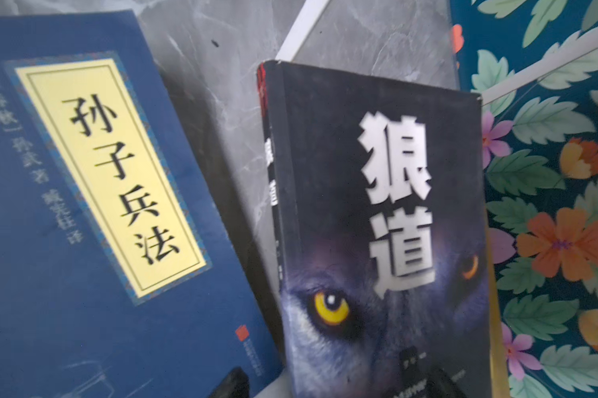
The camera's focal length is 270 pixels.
Question: Exchanging the dark wolf book at [373, 146] with the yellow label at [81, 101], does the yellow label at [81, 101] travel toward the image's right or left side?
A) left B) right
Answer: B)

Question: After swapping the positions of the dark wolf book at [373, 146] and the yellow label at [81, 101] in an editor, which side of the yellow label at [81, 101] is the dark wolf book at [373, 146] on, left or right?
A) right B) left
Answer: B)

